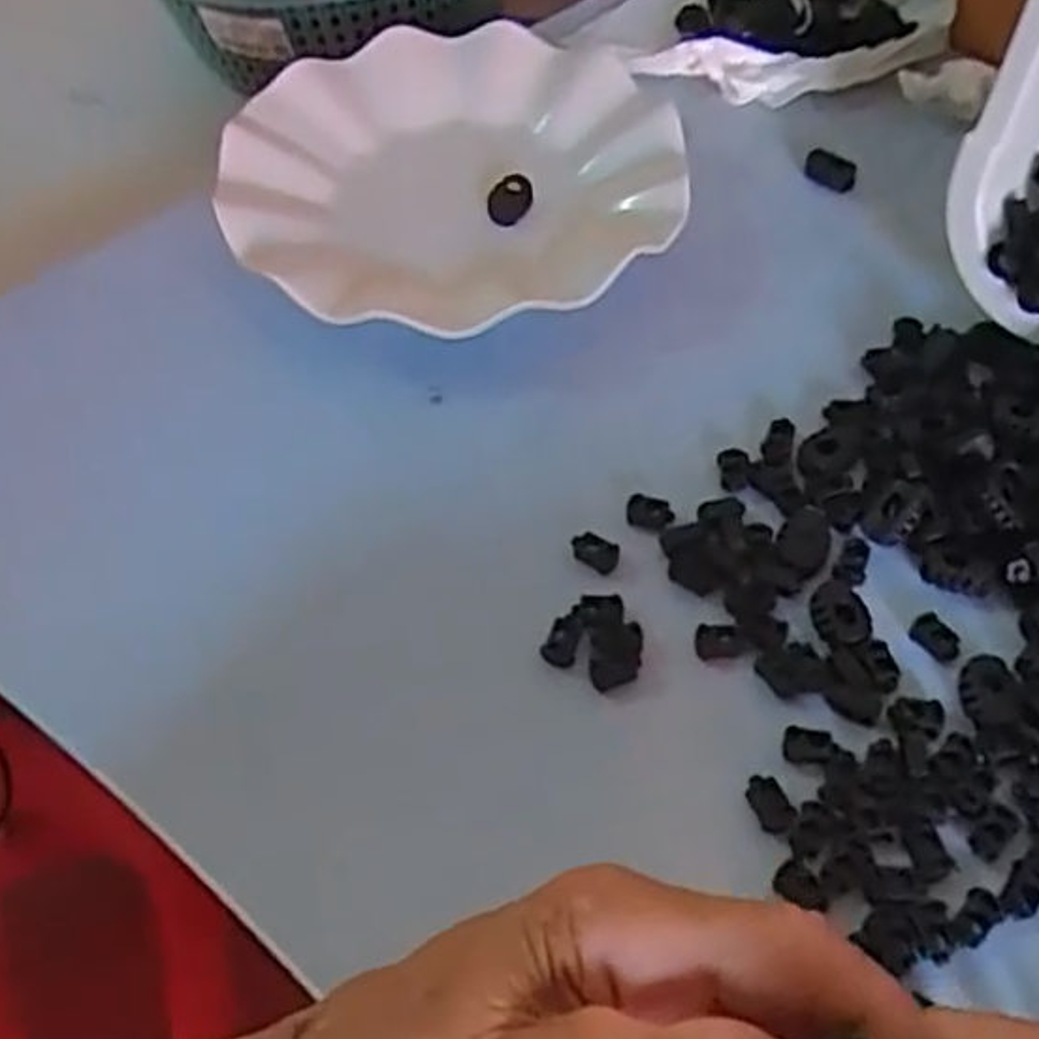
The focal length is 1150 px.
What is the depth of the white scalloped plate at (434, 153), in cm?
46.4
